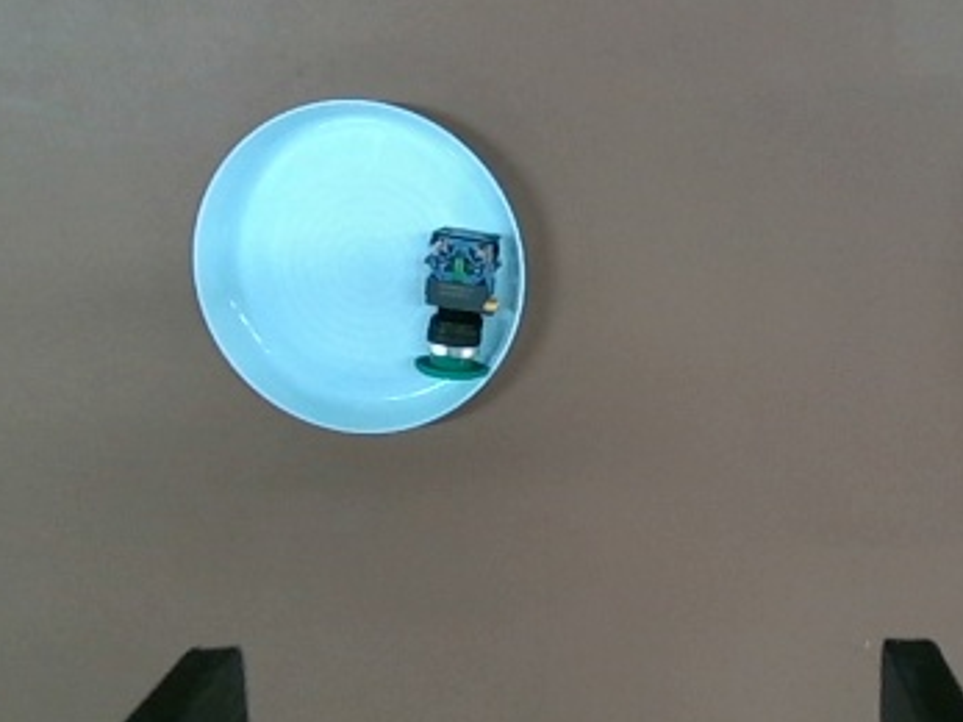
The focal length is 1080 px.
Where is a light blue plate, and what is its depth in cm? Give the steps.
Pixel: (326, 204)
Opposite edges: (360, 101), (360, 431)
Apparent size = 431 - 101 = 330 px
Real size ~ 18.4 cm
Depth = focal length * real size / apparent size = 1080 * 18.4 / 330 = 60.2 cm
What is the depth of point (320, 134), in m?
0.590
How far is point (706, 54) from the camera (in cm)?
57.0
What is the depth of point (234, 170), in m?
0.587
